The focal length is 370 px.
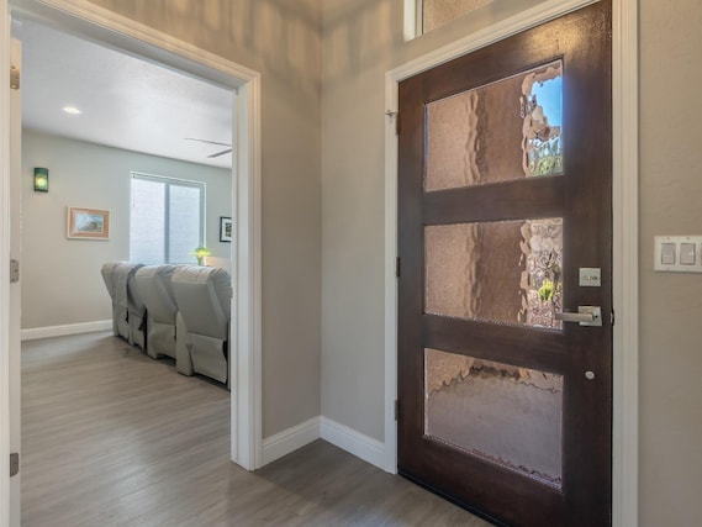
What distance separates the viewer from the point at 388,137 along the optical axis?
2011 mm

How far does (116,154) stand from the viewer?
5.75 meters

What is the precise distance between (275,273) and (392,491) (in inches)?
51.2

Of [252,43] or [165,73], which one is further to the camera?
[165,73]

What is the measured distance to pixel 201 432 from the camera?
2.47 m

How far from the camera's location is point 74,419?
8.64 ft

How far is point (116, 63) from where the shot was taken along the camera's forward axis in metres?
3.16

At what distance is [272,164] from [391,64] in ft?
2.81

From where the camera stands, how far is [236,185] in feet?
6.75

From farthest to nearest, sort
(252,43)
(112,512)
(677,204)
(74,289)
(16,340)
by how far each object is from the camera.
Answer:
(74,289), (252,43), (112,512), (16,340), (677,204)

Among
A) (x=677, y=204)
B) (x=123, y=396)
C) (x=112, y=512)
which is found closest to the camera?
(x=677, y=204)

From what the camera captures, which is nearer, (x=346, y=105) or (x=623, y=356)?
(x=623, y=356)

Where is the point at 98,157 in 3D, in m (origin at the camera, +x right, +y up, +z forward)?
(-3.77, 1.58, 5.56)

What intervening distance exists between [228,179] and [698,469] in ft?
24.7

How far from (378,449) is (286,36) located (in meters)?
2.45

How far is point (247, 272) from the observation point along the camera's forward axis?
6.66 feet

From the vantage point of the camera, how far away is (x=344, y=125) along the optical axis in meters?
2.25

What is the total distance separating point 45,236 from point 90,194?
83 cm

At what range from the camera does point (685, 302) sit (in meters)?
1.20

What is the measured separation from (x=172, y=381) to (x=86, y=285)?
3156 mm

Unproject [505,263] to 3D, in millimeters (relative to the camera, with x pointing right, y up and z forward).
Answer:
(676, 0, 1613)

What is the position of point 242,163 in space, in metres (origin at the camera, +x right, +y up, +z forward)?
(-0.59, 0.55, 2.04)

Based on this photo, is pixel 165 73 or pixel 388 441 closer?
pixel 388 441
